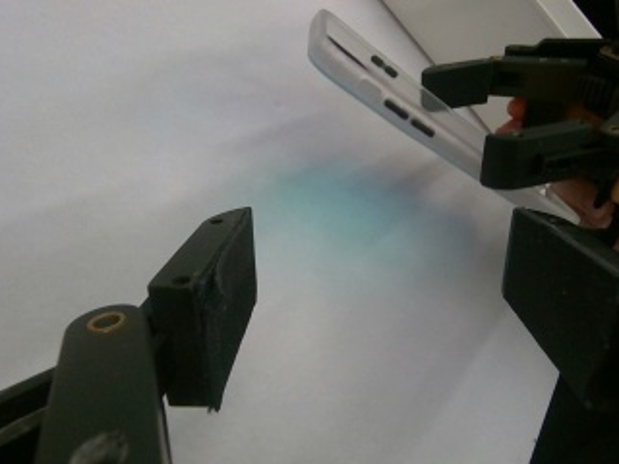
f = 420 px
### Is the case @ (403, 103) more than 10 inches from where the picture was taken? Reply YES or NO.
NO

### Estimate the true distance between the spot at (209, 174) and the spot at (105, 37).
around 3.3 inches

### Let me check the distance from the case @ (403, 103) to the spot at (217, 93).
around 4.6 inches

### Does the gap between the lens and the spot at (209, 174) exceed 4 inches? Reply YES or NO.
YES

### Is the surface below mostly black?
No, it's mostly white.

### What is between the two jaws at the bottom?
Nothing, they are open and empty.

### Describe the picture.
Two open black gripper jaws frame a white surface, while another black gripper at the upper right holds what looks like a pale, translucent phone case.

